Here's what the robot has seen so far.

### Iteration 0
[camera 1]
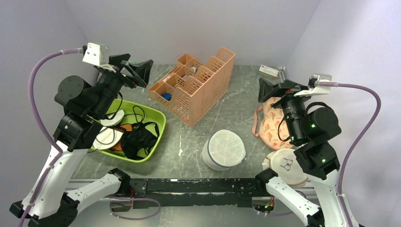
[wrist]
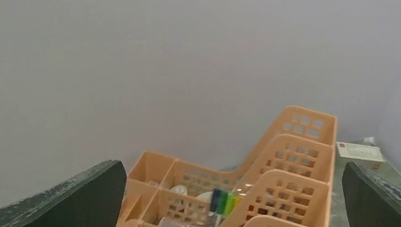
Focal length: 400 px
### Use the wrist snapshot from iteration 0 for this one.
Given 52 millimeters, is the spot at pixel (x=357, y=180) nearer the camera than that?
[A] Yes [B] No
B


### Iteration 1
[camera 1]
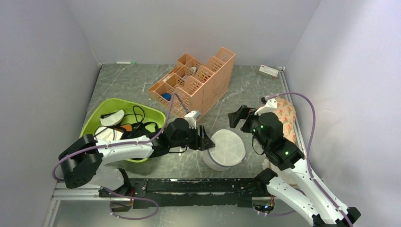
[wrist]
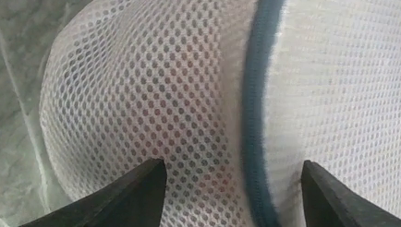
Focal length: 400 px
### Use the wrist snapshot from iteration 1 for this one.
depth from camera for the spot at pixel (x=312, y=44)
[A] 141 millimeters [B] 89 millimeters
A

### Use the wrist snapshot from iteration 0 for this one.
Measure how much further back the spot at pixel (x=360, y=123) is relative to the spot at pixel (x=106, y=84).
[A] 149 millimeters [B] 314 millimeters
B

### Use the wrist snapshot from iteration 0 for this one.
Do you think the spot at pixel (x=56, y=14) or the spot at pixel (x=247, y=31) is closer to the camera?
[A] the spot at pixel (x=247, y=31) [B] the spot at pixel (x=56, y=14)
B

